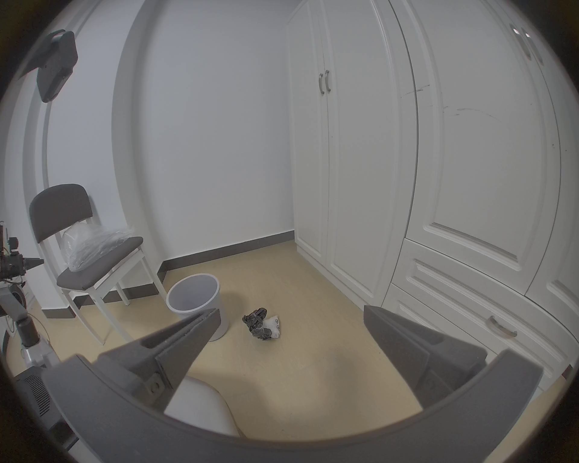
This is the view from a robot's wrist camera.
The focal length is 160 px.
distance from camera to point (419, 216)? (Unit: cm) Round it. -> Looks like 37 centimeters.
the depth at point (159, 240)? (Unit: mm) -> 943 millimeters or so.
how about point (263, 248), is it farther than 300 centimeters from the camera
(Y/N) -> N
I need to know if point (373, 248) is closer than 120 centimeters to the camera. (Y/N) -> Y
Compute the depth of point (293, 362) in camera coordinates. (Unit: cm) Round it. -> 49 centimeters.
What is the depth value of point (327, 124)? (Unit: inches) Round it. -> Somewhere near 24 inches.
